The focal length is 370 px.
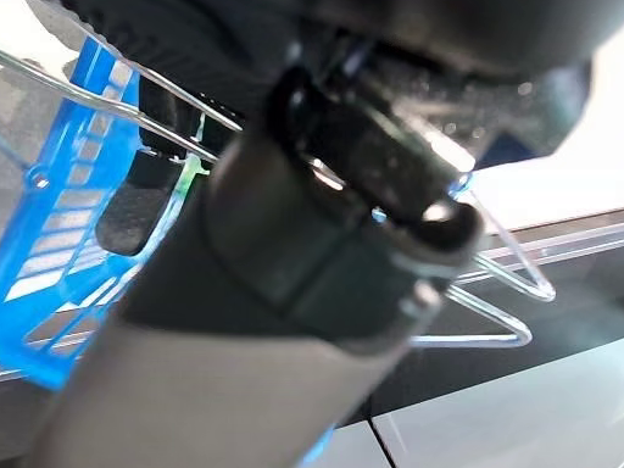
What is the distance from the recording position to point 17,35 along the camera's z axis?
0.397 metres

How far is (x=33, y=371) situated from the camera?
226mm

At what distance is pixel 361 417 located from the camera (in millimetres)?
663

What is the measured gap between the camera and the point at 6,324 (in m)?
0.229

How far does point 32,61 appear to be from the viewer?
409 millimetres

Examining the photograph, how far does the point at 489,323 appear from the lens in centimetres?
67.0

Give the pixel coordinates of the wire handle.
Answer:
[82, 94]

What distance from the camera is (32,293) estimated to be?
236 millimetres
